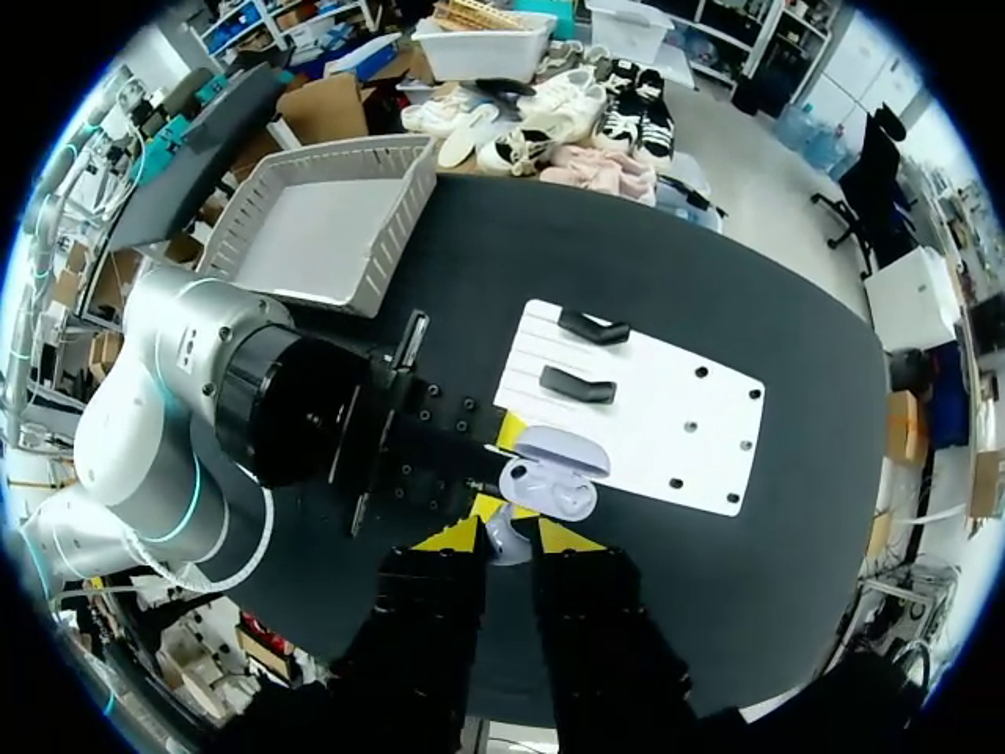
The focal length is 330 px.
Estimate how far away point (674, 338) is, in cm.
33.1
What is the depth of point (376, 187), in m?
0.385
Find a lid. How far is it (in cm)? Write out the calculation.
Position in the image: (542, 443)
Edge pixels: (518, 436), (610, 464)
Apparent size = sqrt((610 - 518)**2 + (464 - 436)**2) = 96 px
Real size ~ 4.6 cm
Depth = focal length * real size / apparent size = 330 * 4.6 / 96 = 15.8 cm
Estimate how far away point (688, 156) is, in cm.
120.4
